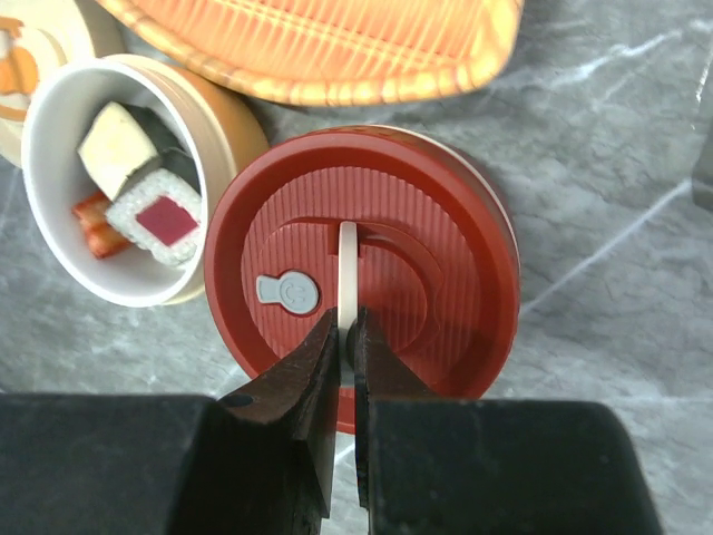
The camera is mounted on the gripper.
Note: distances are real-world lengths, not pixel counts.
### How far is pixel x=225, y=50 located from pixel x=371, y=366?
~0.172 metres

### How far is pixel x=80, y=113 located from pixel x=50, y=340?
~0.207 metres

### How far is pixel x=486, y=217 located from pixel x=388, y=107?
~0.093 metres

### i need the depth for pixel x=46, y=132
~0.206 metres

### Which lies at a shorter distance from the camera: pixel x=225, y=50 or pixel x=50, y=340?
pixel x=225, y=50

